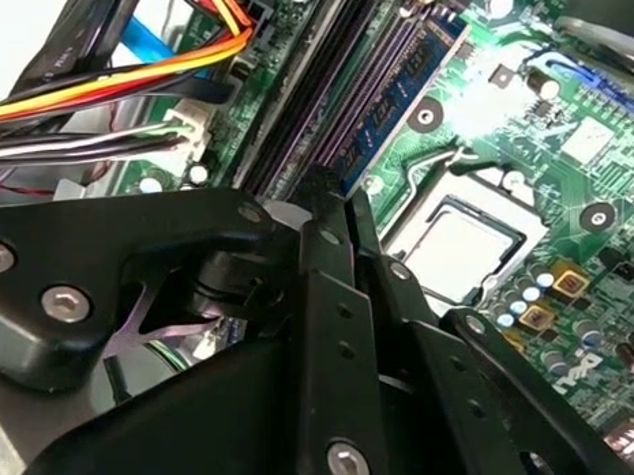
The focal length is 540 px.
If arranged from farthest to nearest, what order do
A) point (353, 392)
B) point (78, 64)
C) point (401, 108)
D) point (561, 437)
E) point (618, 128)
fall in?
1. point (618, 128)
2. point (401, 108)
3. point (78, 64)
4. point (561, 437)
5. point (353, 392)

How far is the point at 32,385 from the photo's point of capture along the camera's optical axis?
70mm

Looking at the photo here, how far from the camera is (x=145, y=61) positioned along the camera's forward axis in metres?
0.134

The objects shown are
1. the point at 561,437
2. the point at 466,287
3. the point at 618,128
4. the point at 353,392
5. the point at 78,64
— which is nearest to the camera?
the point at 353,392

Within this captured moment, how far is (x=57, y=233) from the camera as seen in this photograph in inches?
3.24

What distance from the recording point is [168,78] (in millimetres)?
131

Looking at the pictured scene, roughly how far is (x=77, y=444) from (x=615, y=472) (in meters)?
0.088

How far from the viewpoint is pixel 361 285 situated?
13.1 centimetres

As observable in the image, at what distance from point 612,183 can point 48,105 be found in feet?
0.587

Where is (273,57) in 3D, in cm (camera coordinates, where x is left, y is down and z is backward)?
(1.4, -5.7, -16.9)

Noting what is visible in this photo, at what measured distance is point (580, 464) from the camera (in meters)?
0.095

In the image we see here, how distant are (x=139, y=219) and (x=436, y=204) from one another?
4.70 inches

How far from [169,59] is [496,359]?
103mm

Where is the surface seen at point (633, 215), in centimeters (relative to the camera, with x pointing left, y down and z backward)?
(-11.3, -0.8, -19.7)

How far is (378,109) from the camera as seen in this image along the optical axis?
168 mm

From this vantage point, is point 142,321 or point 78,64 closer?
point 142,321

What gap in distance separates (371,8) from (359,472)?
0.132m

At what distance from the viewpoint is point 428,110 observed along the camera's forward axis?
179 mm

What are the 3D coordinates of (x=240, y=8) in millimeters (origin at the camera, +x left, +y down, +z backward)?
(19, -57, -133)

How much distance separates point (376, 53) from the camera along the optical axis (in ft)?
0.540

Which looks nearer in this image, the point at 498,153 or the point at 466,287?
the point at 498,153

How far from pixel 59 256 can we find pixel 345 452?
0.163 feet

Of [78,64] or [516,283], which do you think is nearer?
[78,64]
